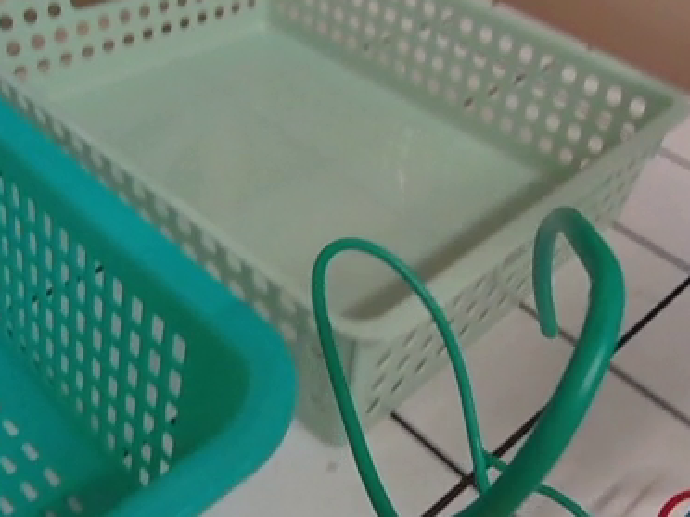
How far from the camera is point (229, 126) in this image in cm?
46.7

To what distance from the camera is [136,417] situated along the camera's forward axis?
0.250m

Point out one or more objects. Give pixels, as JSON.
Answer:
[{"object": "green cable", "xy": [588, 358]}]

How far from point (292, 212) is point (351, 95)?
0.441ft

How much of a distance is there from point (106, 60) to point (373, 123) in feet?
0.573

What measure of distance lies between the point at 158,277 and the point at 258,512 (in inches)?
4.27

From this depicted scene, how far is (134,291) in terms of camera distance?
0.746 ft

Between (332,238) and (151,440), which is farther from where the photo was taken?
(332,238)

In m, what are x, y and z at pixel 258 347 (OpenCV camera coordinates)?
(-0.023, 0.024, 0.196)

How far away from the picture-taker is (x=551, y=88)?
1.401 ft

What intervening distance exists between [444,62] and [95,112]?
8.60 inches

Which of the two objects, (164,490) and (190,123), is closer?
(164,490)

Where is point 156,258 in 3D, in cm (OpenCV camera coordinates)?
(-5.5, 0.0, 22.2)

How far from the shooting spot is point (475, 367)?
1.096ft

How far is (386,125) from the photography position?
1.582 feet

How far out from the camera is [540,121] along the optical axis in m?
0.441

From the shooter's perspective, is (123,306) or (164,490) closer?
(164,490)

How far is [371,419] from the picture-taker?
29.5cm
